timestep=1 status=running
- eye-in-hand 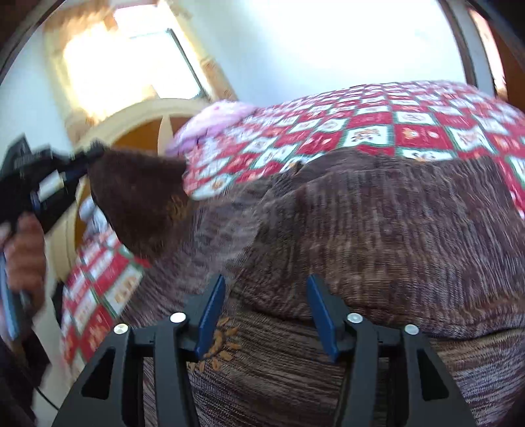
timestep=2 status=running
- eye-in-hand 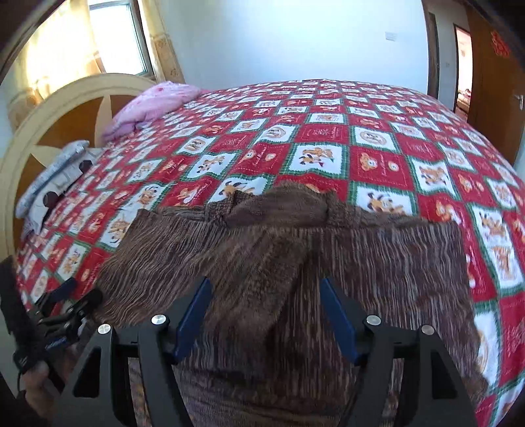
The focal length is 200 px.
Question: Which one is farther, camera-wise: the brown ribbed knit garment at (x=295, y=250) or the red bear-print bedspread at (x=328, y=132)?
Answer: Probably the red bear-print bedspread.

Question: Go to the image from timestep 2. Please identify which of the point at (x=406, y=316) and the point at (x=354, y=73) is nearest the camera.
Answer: The point at (x=406, y=316), it seems.

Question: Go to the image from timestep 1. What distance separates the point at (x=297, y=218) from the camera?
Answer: The depth is 16.3 cm.

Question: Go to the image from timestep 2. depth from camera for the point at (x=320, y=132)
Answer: 33.4 cm, roughly.

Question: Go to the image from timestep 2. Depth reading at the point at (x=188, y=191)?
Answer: The point at (x=188, y=191) sits about 29.5 cm away.

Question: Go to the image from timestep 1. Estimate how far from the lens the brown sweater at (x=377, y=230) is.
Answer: Maybe 12.2 cm.

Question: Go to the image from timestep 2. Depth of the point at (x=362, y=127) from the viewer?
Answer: The depth is 33.4 cm.

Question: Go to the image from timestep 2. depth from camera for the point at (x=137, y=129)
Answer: The point at (x=137, y=129) sits about 80.8 cm away.

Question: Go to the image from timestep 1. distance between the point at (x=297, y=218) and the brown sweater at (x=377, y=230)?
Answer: ~6.5 cm

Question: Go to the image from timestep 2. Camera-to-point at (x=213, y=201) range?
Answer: It's about 23.6 cm away.

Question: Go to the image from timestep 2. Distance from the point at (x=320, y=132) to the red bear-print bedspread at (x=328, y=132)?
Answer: It comes to 1.6 cm.

